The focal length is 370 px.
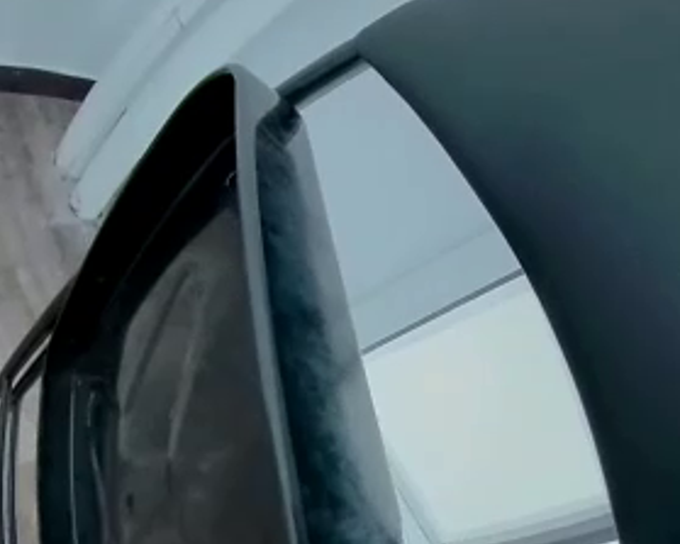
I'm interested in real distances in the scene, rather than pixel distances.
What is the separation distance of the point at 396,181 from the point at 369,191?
0.06 meters

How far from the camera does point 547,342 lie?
98.3 centimetres

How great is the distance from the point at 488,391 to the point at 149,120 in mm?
1179

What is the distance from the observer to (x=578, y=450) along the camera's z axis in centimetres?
94.1

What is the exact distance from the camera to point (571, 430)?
954 millimetres

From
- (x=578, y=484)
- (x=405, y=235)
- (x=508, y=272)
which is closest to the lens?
(x=508, y=272)

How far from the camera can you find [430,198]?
2.603 ft

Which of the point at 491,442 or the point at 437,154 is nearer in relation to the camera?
the point at 437,154

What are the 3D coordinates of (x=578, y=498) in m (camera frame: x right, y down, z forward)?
(0.835, 0.740, 0.939)

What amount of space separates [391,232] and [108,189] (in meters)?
0.72

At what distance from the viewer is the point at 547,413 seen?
989mm

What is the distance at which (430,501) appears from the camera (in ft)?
3.92

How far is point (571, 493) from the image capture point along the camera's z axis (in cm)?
95.0

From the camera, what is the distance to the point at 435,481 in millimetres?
1180

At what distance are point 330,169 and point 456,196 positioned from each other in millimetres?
295

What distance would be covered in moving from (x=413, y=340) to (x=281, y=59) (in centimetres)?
86.7

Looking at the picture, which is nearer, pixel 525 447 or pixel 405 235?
pixel 405 235

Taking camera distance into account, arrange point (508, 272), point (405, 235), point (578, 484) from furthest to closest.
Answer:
point (578, 484), point (405, 235), point (508, 272)

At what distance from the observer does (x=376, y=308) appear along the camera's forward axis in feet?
2.85

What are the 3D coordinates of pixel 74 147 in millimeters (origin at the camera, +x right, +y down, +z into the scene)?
(-709, -374, 935)

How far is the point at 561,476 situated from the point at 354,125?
123.0 centimetres

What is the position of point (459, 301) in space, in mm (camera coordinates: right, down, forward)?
(260, 57, 787)

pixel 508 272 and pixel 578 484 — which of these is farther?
pixel 578 484
